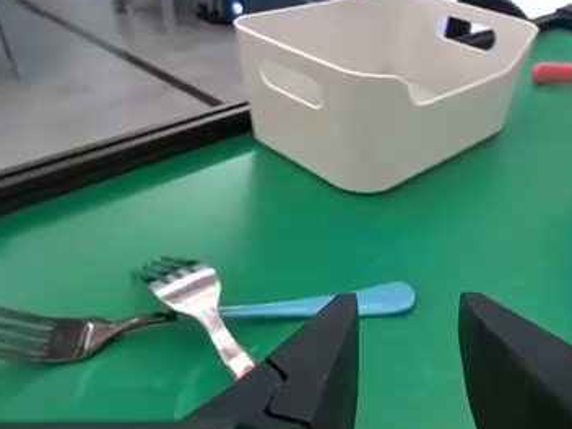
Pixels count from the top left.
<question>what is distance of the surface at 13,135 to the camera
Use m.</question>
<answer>Approximately 2.217 m</answer>
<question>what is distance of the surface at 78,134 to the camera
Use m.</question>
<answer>Approximately 2.222 m</answer>
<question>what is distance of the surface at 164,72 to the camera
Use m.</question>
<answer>Approximately 2.779 m</answer>
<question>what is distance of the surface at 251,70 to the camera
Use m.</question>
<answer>Approximately 0.354 m</answer>
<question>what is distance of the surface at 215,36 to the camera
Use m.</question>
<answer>Approximately 3.313 m</answer>
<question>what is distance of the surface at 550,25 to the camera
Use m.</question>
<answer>Approximately 0.654 m</answer>
